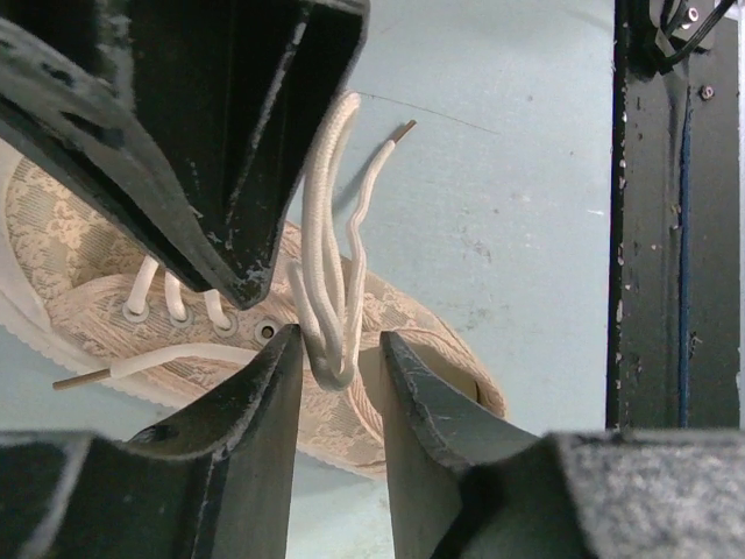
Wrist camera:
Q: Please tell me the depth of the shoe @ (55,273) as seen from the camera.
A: roughly 169mm
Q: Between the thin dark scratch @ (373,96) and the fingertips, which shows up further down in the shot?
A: the fingertips
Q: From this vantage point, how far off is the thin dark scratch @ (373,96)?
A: roughly 273mm
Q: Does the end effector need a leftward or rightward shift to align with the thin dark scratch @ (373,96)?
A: right
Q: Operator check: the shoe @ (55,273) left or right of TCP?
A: left
